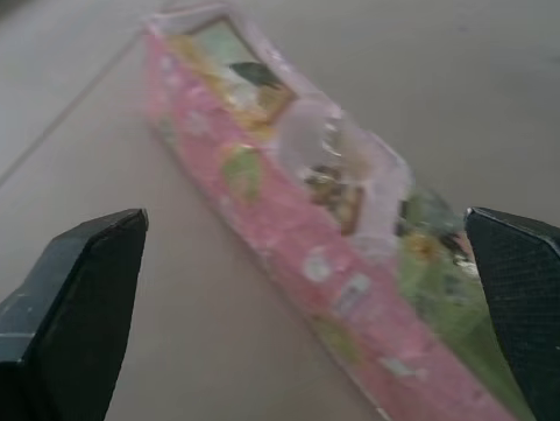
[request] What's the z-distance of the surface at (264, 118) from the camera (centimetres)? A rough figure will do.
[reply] 17 cm
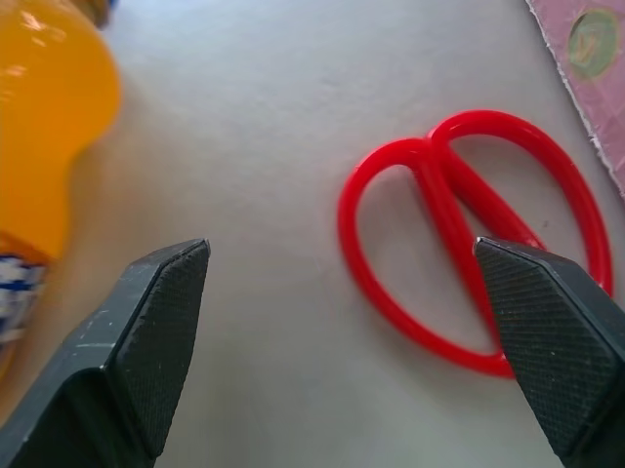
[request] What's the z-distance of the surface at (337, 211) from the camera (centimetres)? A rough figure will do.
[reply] 13 cm
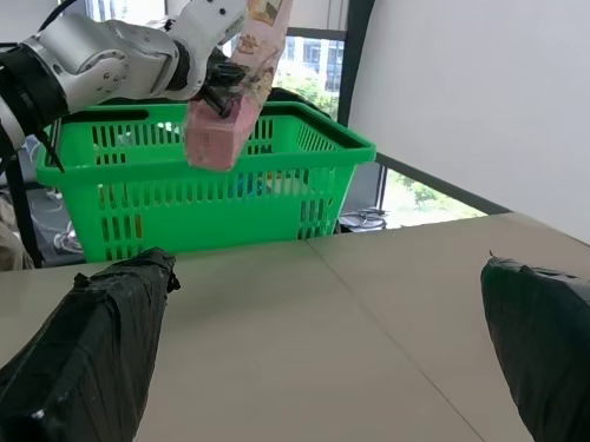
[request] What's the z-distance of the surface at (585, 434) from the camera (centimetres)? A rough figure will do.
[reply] 7 cm
